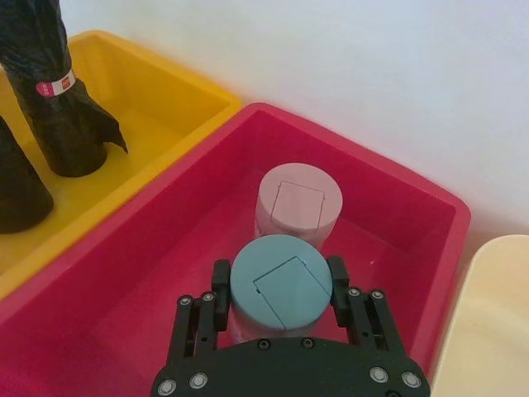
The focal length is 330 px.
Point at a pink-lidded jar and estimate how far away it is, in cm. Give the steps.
Location: (297, 203)
Opposite edges: (258, 193), (340, 213)
Size in the image = √((340 − 258)² + (213 − 193)²) = 84 px
Actual size ≈ 4.8 cm
Depth = focal length × actual size / size in the image = 330 × 4.8 / 84 = 18.9 cm
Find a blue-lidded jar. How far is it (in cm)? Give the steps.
Location: (282, 277)
Opposite edges: (230, 282), (331, 282)
Size in the image = 331 − 230 = 101 px
Actual size ≈ 5.1 cm
Depth = focal length × actual size / size in the image = 330 × 5.1 / 101 = 16.7 cm
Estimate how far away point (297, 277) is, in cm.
16.3
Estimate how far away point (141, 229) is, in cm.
19.9
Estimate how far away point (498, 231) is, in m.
0.225
